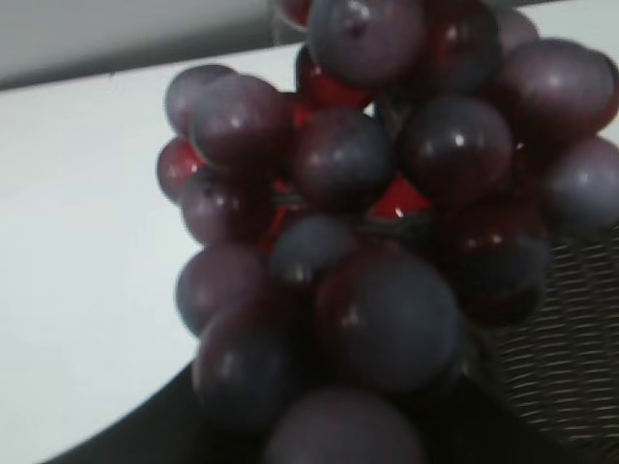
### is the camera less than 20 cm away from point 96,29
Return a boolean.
False

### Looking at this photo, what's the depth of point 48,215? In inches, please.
Approx. 13.5 in

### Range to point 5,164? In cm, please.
Approx. 34.8 cm

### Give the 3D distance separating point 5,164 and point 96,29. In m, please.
Approx. 0.119 m

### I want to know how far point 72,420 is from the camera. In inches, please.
Approx. 12.9 in

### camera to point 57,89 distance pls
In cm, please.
Approx. 35.1 cm

